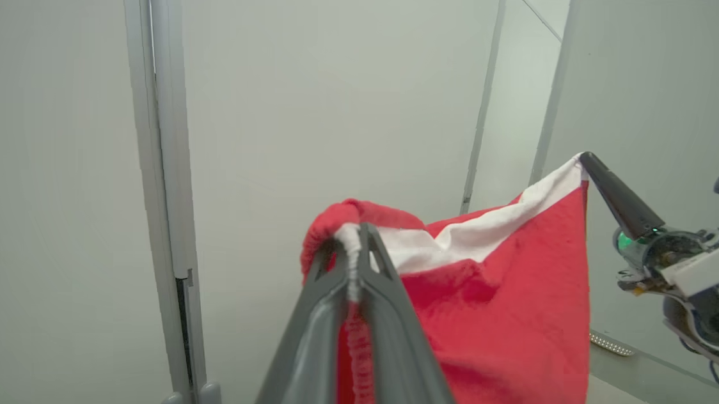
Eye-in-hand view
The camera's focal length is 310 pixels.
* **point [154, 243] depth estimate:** 51 centimeters
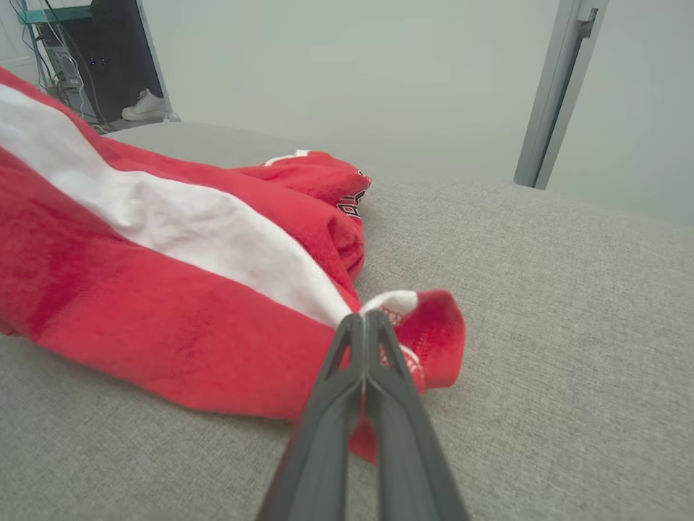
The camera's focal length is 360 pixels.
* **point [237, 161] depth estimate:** 38 centimeters
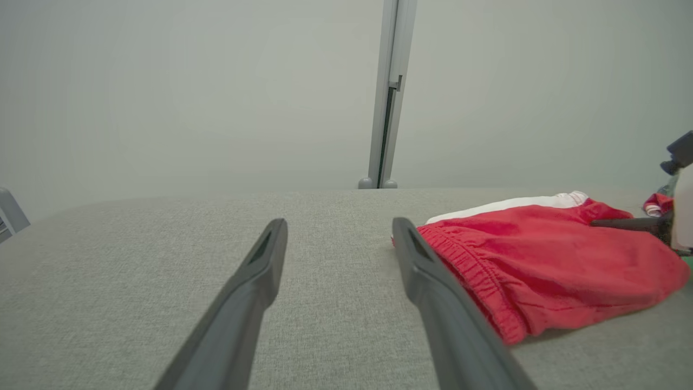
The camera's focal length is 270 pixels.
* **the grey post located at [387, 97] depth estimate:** 65 centimeters
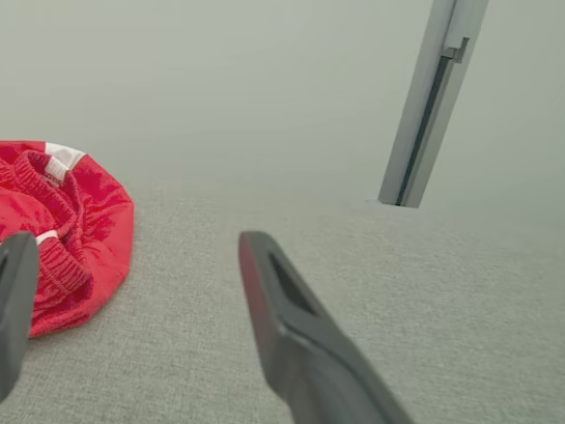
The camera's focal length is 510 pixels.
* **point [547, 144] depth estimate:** 85 centimeters
